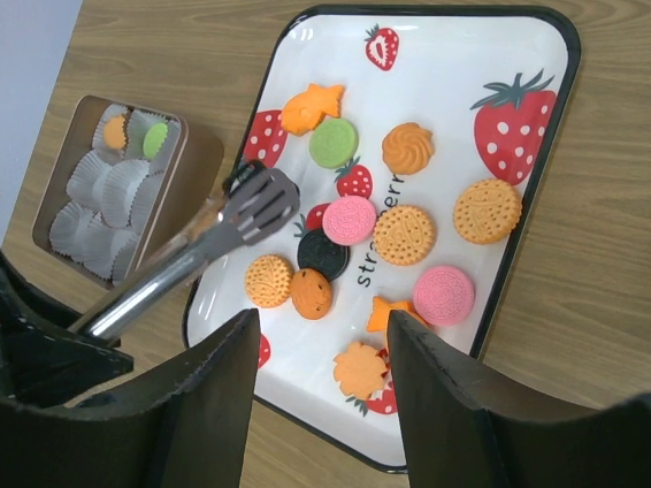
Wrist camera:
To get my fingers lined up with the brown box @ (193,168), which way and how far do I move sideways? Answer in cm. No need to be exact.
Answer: Approximately 12 cm left.
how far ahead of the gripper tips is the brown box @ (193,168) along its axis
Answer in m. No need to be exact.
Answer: Roughly 0.27 m.
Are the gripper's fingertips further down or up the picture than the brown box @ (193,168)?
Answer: The gripper's fingertips are further down in the picture.
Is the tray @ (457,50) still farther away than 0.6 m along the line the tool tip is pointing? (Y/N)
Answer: N
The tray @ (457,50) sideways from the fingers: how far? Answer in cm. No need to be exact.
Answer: 11 cm right.
